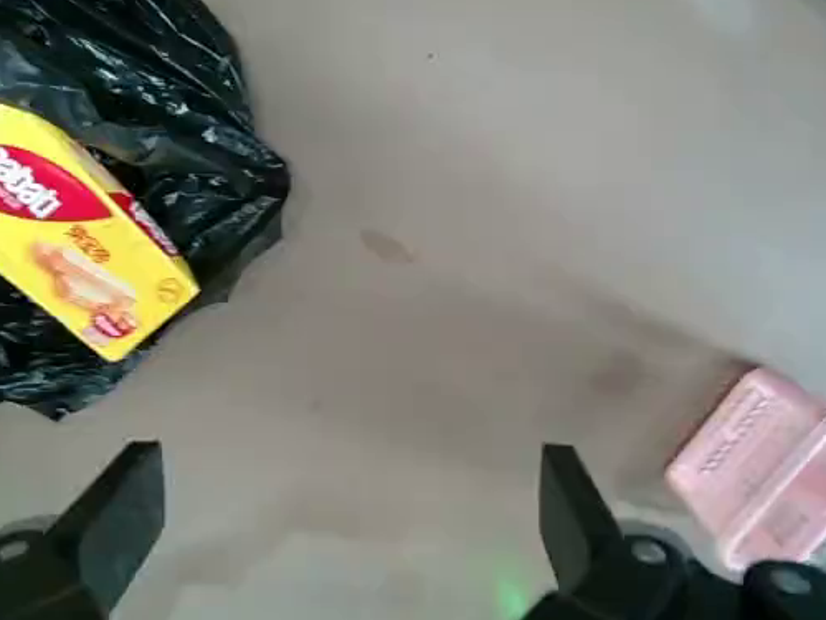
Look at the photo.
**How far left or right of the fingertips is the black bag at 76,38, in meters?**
Left 0.222 meters.

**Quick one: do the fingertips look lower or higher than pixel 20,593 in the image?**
Higher.

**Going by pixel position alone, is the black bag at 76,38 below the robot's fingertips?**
No.

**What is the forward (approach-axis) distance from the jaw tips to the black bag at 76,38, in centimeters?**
32.0 centimeters.

